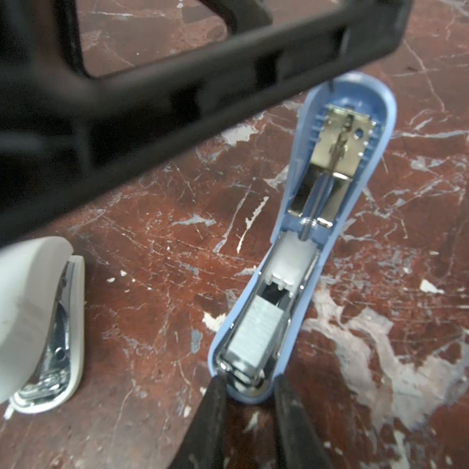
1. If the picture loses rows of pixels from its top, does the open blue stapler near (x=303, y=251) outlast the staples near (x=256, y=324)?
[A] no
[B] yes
A
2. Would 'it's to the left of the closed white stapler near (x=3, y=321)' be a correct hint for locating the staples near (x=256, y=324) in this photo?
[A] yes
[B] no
B
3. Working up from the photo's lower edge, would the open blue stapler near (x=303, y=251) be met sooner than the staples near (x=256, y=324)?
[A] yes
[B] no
B
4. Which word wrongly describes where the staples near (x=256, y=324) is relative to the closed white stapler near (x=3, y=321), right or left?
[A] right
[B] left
B
